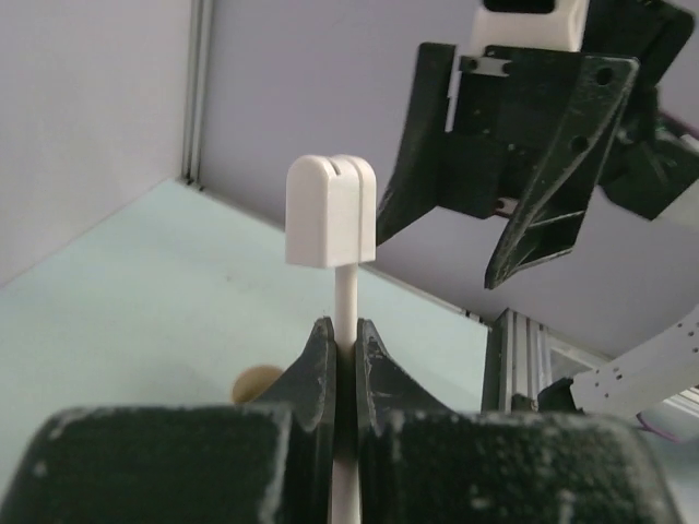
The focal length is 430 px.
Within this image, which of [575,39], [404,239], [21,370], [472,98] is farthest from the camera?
[404,239]

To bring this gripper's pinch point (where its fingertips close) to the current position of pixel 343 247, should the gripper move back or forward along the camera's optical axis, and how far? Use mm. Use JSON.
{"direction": "back", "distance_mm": 31}

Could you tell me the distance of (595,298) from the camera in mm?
811

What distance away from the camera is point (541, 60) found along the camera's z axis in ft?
0.73

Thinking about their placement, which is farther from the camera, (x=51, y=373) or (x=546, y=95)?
(x=51, y=373)

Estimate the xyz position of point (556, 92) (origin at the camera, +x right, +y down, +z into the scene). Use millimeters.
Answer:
(107, -92, 223)

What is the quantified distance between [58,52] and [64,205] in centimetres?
21.6

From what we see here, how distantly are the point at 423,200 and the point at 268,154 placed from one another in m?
0.63

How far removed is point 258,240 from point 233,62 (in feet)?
1.04

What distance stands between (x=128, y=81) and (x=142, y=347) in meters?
0.39

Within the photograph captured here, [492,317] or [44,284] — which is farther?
[492,317]

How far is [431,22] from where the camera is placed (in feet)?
2.05

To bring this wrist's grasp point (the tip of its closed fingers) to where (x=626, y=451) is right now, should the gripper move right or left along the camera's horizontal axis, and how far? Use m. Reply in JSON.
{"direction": "right", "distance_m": 0.023}

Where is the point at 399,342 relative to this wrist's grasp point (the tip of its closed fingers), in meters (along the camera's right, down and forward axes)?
(0.080, 0.113, 0.576)

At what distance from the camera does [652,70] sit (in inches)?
10.40

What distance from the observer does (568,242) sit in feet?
0.80

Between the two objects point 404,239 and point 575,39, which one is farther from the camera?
point 404,239

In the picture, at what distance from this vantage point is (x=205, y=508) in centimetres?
3.0

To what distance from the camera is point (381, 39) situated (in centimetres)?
65.8

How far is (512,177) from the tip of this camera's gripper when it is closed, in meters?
0.16

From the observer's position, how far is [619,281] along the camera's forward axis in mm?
776

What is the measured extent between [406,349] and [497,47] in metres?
0.55

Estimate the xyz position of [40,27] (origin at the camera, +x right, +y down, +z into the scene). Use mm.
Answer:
(-345, -263, 468)

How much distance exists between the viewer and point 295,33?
0.69m

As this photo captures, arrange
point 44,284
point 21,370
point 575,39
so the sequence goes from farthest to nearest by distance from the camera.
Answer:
point 44,284 → point 21,370 → point 575,39

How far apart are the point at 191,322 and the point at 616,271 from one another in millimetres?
732

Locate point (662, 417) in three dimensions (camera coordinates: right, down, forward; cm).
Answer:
(56.2, 27.6, 76.7)
